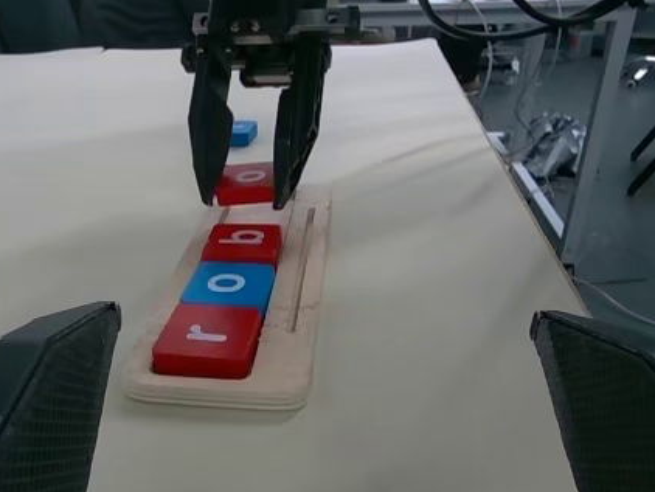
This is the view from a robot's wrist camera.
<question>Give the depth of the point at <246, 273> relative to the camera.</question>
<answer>22.5 centimetres</answer>
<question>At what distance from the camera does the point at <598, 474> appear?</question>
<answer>8.2 centimetres</answer>
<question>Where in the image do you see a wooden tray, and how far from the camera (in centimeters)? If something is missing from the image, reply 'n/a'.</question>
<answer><308, 309>, 21.1 centimetres</answer>
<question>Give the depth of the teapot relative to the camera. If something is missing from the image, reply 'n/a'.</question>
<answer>n/a</answer>
